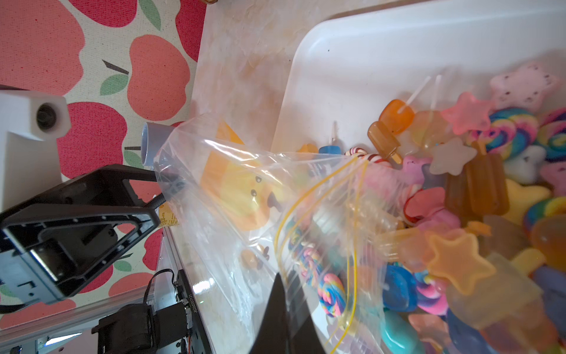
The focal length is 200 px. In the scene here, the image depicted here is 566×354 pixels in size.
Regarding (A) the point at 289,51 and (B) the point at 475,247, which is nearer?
(B) the point at 475,247

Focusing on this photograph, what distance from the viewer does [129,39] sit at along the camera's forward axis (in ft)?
1.419

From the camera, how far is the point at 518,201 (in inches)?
3.45

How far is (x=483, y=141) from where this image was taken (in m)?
0.104

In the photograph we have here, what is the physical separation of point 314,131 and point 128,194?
0.192 meters

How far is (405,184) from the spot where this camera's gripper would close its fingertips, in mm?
94

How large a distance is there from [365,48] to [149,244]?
2.500 feet

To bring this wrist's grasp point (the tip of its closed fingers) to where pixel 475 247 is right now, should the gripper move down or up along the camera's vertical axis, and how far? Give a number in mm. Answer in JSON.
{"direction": "up", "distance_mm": 22}

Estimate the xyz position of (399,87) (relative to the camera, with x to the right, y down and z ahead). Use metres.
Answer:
(0.086, -0.058, 0.148)

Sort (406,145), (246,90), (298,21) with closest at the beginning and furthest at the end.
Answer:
(406,145) → (298,21) → (246,90)

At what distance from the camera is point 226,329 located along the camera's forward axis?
0.325 metres

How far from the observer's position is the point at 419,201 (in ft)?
0.378

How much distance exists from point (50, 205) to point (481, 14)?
0.984 ft

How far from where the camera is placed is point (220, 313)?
13.43 inches

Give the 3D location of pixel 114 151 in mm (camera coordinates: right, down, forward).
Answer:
(-423, -46, 493)

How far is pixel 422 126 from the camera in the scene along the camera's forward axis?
131mm

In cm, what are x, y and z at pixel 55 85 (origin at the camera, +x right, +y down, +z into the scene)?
(-45.4, -15.8, 39.1)

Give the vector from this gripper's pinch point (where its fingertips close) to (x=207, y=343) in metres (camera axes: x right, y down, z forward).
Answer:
(-0.142, 0.247, 0.271)

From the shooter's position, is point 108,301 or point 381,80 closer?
point 381,80

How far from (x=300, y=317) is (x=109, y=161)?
618 mm

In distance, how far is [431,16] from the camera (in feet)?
0.441

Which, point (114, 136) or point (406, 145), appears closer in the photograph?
point (406, 145)

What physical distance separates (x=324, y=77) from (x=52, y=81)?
53.4 cm

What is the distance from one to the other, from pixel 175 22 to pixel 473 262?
2.067 feet

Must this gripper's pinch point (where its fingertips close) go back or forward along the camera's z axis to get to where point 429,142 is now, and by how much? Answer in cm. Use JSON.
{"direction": "forward", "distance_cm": 3.0}

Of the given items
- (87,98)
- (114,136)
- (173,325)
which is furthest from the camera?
(114,136)

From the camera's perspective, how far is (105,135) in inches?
18.49
